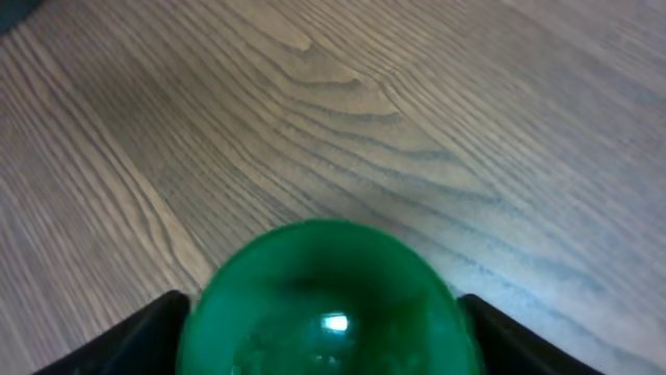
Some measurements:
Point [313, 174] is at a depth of 17 centimeters.
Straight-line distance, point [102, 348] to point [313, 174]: 12 centimeters.
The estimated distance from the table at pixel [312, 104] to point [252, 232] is 8 centimeters.
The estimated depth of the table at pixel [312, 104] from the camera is 18 centimeters.
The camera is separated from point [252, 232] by 17 centimeters.
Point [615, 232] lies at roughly 15 centimeters from the camera.
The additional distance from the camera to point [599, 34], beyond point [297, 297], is 9 centimeters.
